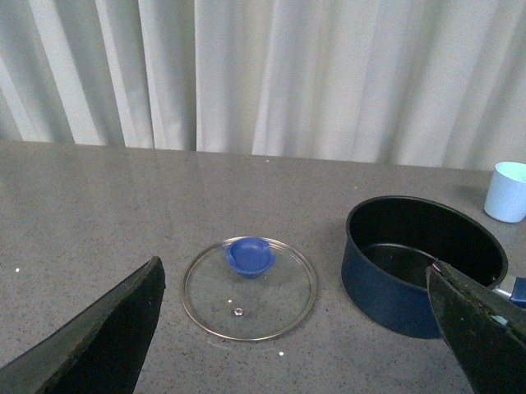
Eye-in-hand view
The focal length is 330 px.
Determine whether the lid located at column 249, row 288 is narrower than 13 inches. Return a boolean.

true

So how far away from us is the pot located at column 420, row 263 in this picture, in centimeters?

45.0

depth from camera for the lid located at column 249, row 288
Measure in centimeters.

41.2

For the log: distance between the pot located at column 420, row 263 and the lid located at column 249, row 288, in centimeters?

23.9

